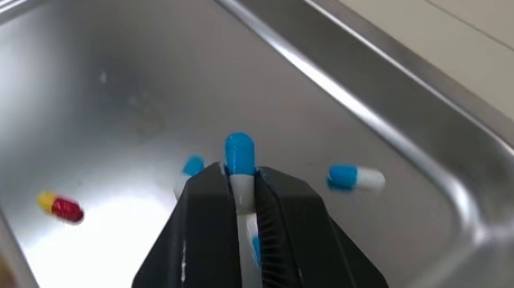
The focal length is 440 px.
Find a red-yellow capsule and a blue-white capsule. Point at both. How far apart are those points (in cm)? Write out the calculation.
Red-yellow capsule: at (55, 205), depth ≈ 18.0 cm
Blue-white capsule: at (345, 177), depth ≈ 18.1 cm
Offset across the image ≈ 12.0 cm
Depth offset = 18.1 - 18.0 = 0.1 cm
Straight-line distance = √(offset across the image² + depth offset²) = √(12.0² + 0.1²) = 12.0 cm
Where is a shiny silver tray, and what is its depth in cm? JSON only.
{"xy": [6, 111], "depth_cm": 21.9}
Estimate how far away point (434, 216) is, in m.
0.180
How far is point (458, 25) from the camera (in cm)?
23.7
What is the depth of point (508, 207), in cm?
16.6
